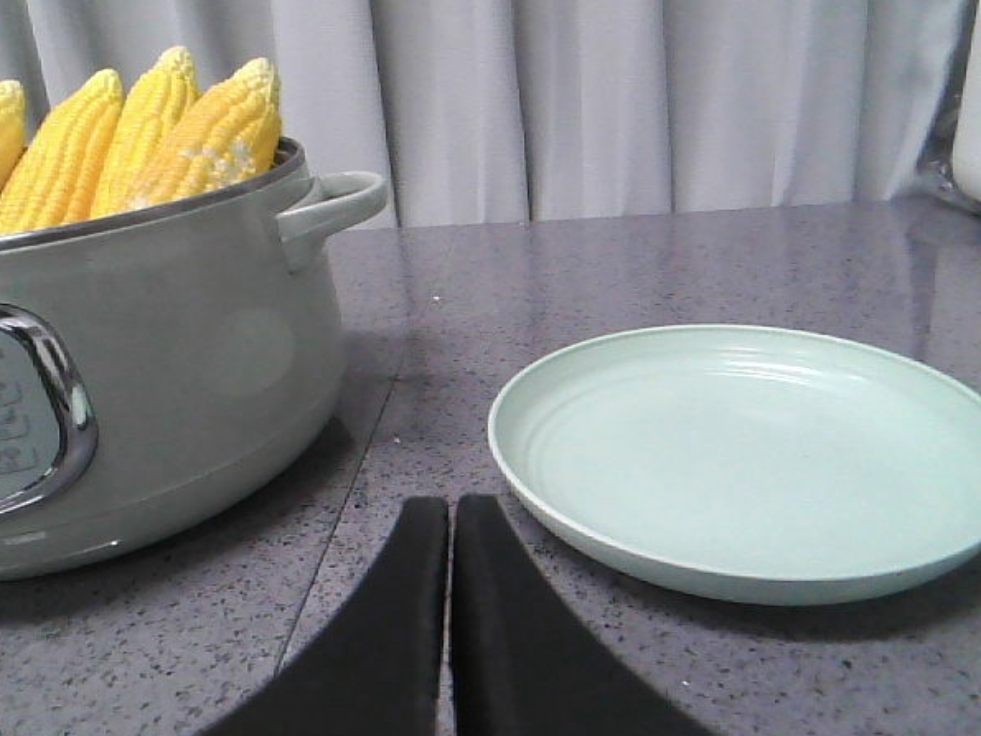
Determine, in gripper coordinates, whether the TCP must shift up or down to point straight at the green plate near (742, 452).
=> down
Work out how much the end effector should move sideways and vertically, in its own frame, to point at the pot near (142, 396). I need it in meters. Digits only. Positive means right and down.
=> [-0.104, 0.044]
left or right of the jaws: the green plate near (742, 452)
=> right
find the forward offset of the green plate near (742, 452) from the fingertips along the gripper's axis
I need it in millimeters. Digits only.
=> 205
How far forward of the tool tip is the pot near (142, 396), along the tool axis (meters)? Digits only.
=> 0.157
